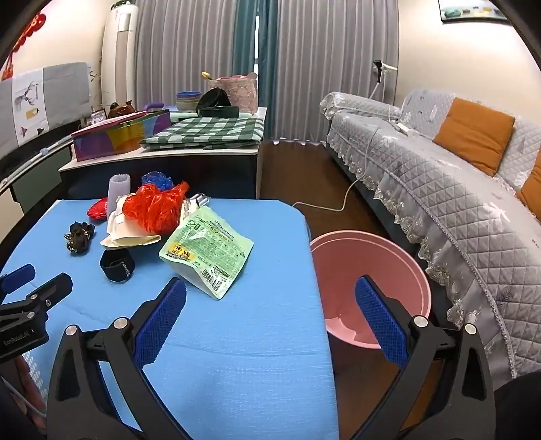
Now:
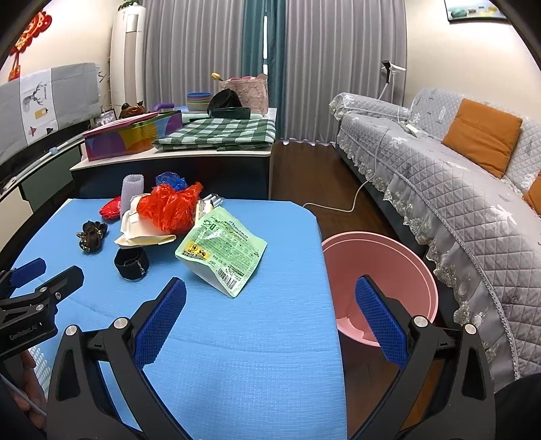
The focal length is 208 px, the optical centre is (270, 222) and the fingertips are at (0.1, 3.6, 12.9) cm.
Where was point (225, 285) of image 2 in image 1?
[210, 287]
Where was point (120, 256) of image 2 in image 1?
[106, 258]
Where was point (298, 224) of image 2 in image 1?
[286, 223]
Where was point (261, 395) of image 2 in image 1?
[248, 400]
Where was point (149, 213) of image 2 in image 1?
[134, 213]
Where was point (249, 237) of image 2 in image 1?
[235, 237]
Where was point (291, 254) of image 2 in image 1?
[278, 254]
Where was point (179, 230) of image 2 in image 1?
[164, 231]
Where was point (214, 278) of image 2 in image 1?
[199, 279]
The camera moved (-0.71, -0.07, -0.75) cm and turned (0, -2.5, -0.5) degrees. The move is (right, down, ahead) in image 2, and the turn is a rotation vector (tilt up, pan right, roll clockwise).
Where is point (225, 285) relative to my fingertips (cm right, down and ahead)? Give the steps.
In image 1: (210, 287)
Lens distortion: small
Corrected for the turn = (210, 287) rotated by (0, 2.5, 0.5) degrees = (219, 286)
Parallax in x = 219 - 225 = -6 px, too small to triangulate
Depth ~ 23.9 cm
Right of the camera ~ -5.4 cm
Down from the camera ~ 7.6 cm
From the fingertips = (right, down, depth) - fingertips = (-5.4, 7.6, 23.9) - (0.1, 3.6, 12.9) = (-5.5, 4.0, 11.0) cm
Would the fingertips close on that exact spot? no
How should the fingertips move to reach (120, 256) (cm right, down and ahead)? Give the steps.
In image 1: (106, 258)
Lens distortion: too large to triangulate
Depth ~ 25.0 cm
Right of the camera ~ -22.4 cm
Down from the camera ~ 5.1 cm
From the fingertips = (right, down, depth) - fingertips = (-22.4, 5.1, 25.0) - (0.1, 3.6, 12.9) = (-22.5, 1.5, 12.1) cm
Would the fingertips close on that exact spot? no
